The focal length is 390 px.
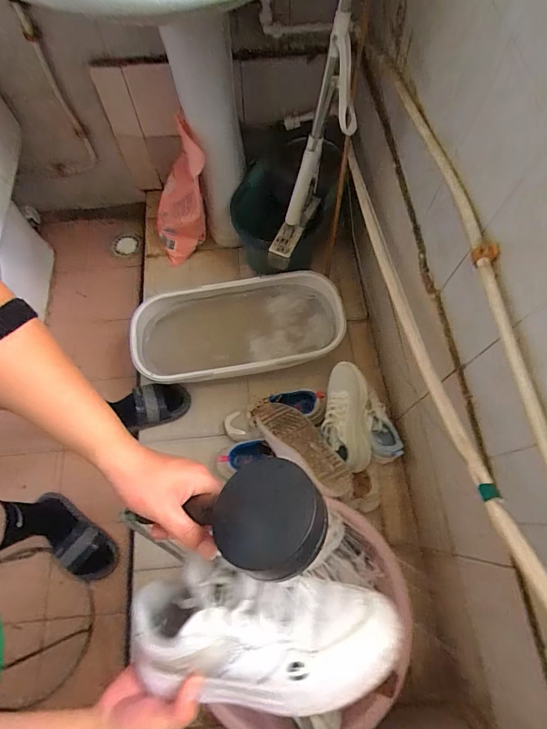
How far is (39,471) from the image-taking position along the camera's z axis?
1.055 meters

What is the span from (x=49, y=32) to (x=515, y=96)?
97.0 centimetres

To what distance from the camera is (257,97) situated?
1045 mm

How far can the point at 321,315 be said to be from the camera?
3.381 ft

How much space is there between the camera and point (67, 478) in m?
1.058

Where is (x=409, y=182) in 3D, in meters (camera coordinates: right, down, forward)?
(0.275, -0.367, 0.779)

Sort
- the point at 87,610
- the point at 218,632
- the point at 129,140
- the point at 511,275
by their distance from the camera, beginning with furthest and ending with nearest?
1. the point at 129,140
2. the point at 87,610
3. the point at 511,275
4. the point at 218,632

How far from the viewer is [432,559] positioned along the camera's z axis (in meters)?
0.806

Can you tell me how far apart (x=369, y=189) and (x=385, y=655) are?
888 millimetres

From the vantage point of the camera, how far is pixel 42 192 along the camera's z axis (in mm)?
1214

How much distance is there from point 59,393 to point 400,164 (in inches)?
30.39

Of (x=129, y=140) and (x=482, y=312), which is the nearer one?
(x=482, y=312)

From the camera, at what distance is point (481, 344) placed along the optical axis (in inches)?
23.92

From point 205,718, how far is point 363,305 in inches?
40.06

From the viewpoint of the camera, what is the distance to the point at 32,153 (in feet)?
3.654

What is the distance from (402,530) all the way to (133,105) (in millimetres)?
1253

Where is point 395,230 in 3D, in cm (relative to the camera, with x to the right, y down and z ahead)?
(26.6, -29.3, 84.5)

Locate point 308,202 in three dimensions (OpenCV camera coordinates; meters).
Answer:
(0.088, -0.405, 0.967)

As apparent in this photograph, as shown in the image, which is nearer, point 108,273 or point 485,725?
point 485,725

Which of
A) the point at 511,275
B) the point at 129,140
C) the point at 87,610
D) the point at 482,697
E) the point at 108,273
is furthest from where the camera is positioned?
the point at 108,273

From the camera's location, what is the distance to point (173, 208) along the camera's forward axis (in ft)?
3.452

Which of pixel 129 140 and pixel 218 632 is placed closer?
pixel 218 632

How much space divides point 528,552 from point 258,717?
58.3 centimetres
